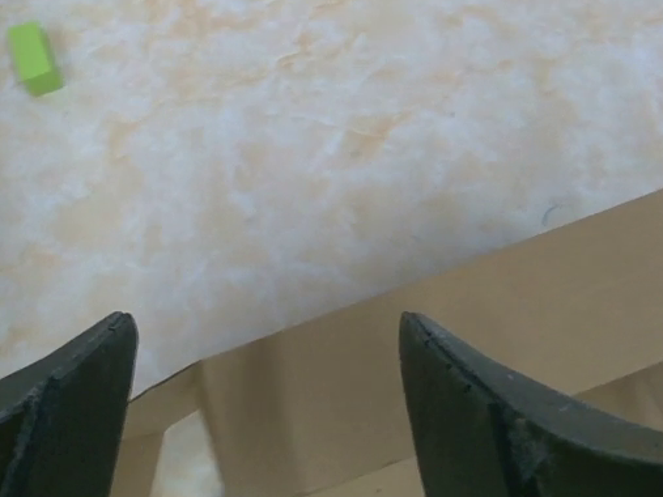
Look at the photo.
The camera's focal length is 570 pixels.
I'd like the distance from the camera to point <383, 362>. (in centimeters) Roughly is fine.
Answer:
About 22 centimeters
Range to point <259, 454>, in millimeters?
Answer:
About 205 millimeters
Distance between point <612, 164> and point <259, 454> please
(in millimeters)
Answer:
About 391 millimeters
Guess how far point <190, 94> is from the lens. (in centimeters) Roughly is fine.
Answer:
About 45 centimeters
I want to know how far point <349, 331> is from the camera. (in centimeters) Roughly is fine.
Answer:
About 22 centimeters
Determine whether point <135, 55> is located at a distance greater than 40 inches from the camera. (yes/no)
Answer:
No
